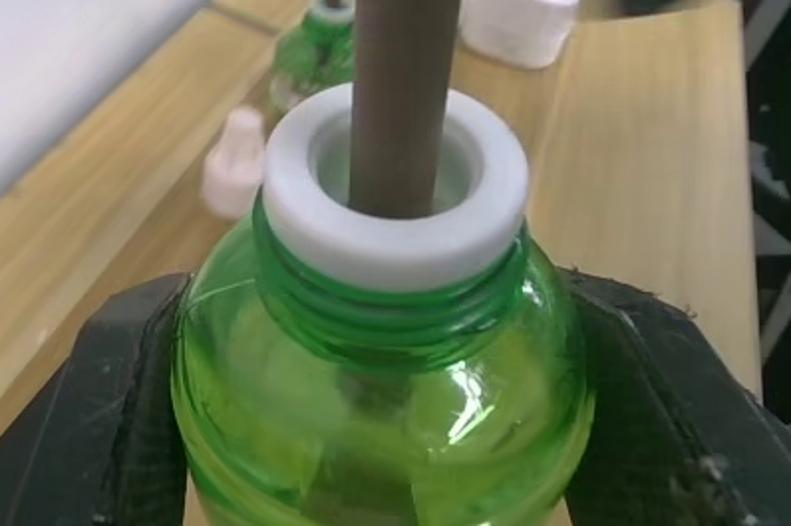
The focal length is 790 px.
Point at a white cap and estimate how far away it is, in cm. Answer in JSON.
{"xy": [235, 161], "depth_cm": 29.8}
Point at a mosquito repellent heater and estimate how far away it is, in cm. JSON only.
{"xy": [519, 0], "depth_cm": 39.5}
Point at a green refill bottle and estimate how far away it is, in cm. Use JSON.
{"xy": [380, 439], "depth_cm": 6.8}
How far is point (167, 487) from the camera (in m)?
0.07
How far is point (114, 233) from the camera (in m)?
0.29
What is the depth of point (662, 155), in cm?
38.1
